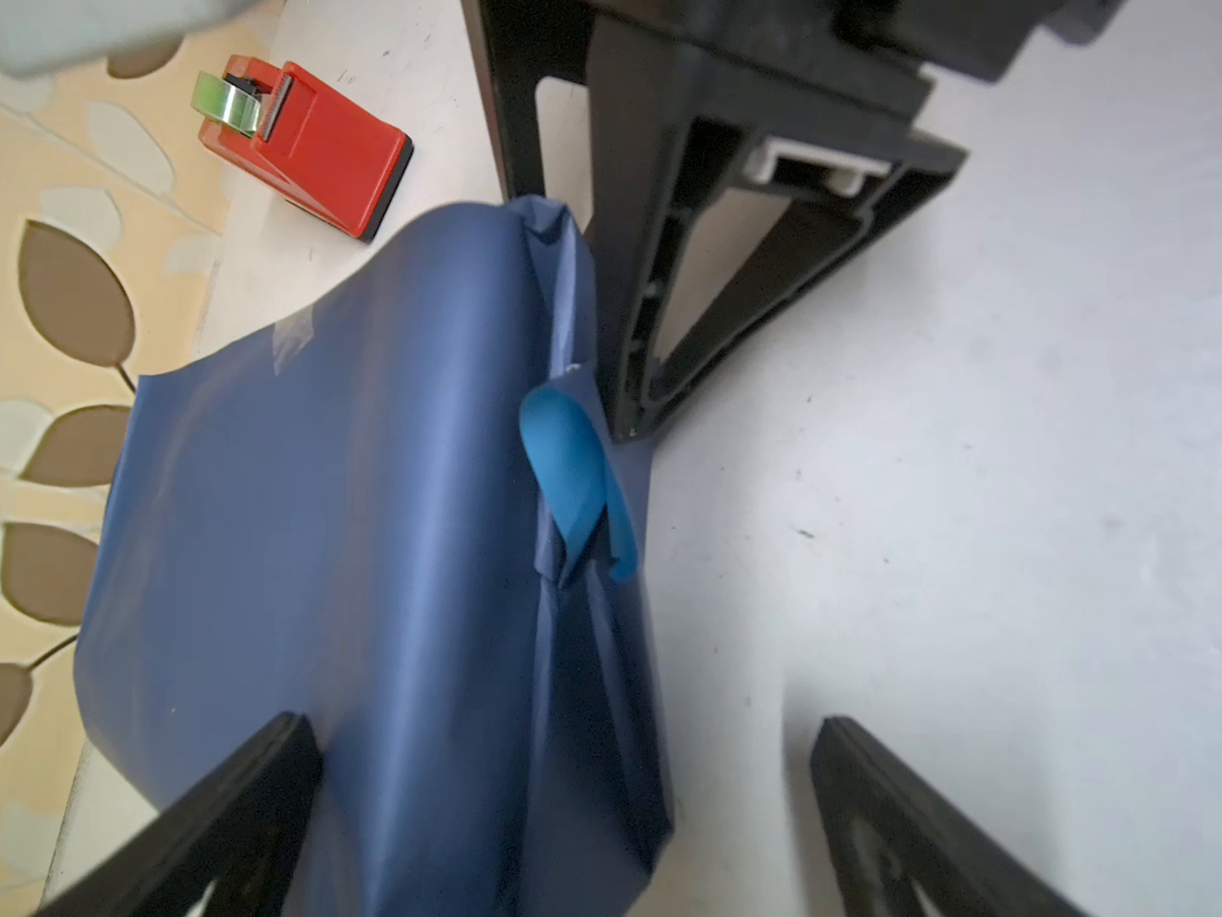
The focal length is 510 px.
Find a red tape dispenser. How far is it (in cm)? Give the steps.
Position in the image: (310, 150)
Edge pixels: (201, 75), (393, 195)
Span in pixels = sqrt((393 - 201)^2 + (195 - 75)^2) = 226 px
Actual span: about 12.5 cm
Distance = focal length * actual span / span in pixels = 510 * 12.5 / 226 = 28.2 cm
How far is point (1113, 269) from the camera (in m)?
0.103
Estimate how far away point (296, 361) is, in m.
0.150
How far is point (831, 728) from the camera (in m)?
0.089
